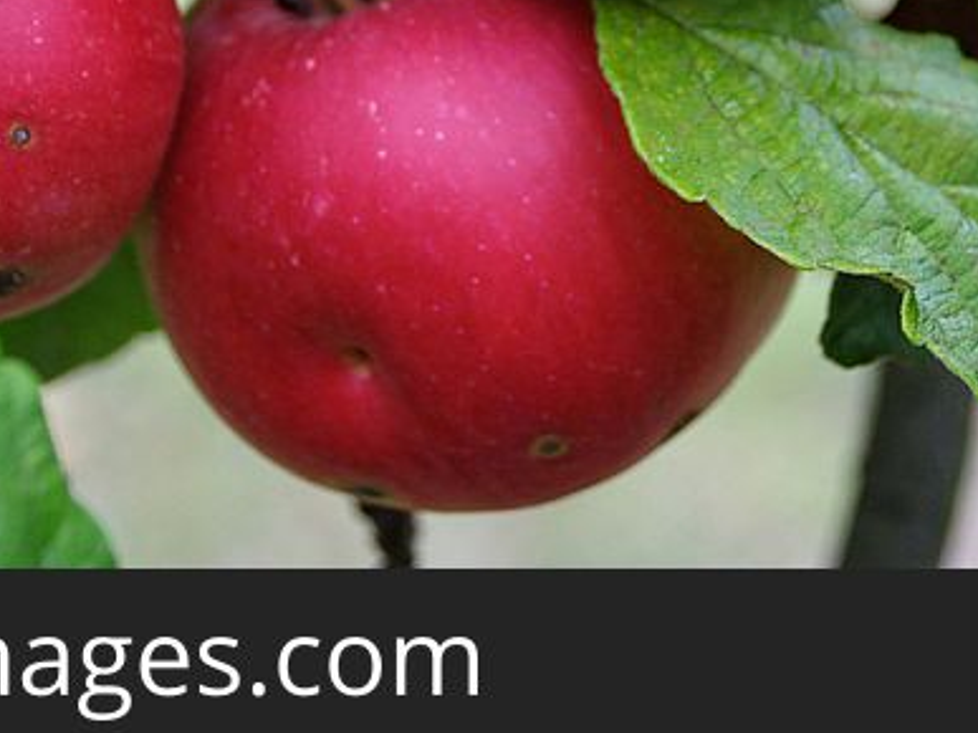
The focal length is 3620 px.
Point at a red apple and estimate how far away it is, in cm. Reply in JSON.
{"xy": [438, 243], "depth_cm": 44.2}
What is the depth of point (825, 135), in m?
0.43
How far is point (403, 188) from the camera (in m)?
0.44
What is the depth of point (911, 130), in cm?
43.2
